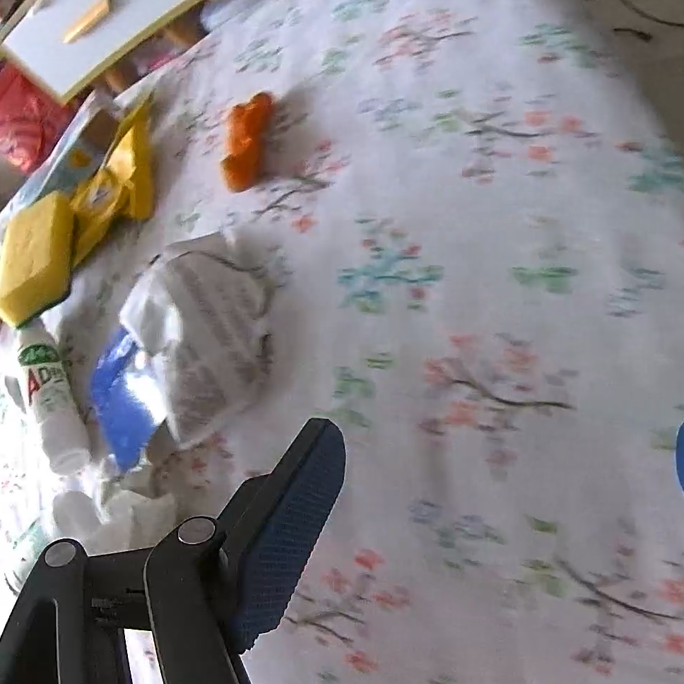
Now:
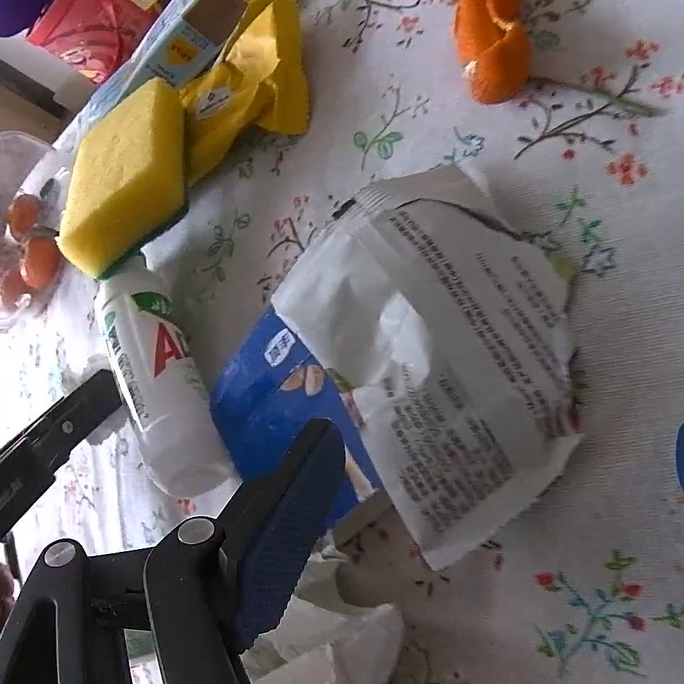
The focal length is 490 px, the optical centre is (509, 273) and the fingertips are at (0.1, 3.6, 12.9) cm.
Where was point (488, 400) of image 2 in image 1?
[211, 356]
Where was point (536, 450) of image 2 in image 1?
[238, 387]
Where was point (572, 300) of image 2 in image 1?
[269, 303]
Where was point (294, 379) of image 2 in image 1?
[130, 361]
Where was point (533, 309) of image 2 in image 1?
[243, 309]
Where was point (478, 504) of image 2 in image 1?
[211, 419]
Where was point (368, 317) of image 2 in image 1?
[159, 317]
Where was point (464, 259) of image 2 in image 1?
[207, 283]
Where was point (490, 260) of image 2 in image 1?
[222, 283]
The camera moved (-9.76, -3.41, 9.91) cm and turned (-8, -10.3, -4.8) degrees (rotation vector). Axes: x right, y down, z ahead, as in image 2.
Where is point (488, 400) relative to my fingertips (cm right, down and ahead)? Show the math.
Match in image 1: (211, 356)
Lens distortion: too large to triangulate
Estimated depth ≈ 12.0 cm
Right of the camera = (x − centre x) × depth / focal length = (488 − 509) × 12.0 / 490 = -0.5 cm
Down from the camera = (y − centre y) × depth / focal length = (400 − 273) × 12.0 / 490 = 3.1 cm
From the fingertips = (right, down, depth) − fingertips = (-0.5, 3.1, 12.0) − (0.1, 3.6, 12.9) = (-0.6, -0.5, -0.9) cm
Would closing now pinch that exact spot? yes
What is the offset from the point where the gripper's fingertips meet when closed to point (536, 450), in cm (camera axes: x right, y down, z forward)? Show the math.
Match in image 1: (238, 387)
Lens distortion: too large to triangulate
Estimated depth ≈ 12.7 cm
Right of the camera ≈ 0.7 cm
Down from the camera ≈ 4.8 cm
From the fingertips = (right, down, depth) − fingertips = (0.7, 4.8, 12.7) − (0.1, 3.6, 12.9) = (0.6, 1.2, -0.2) cm
Would closing now pinch that exact spot? maybe
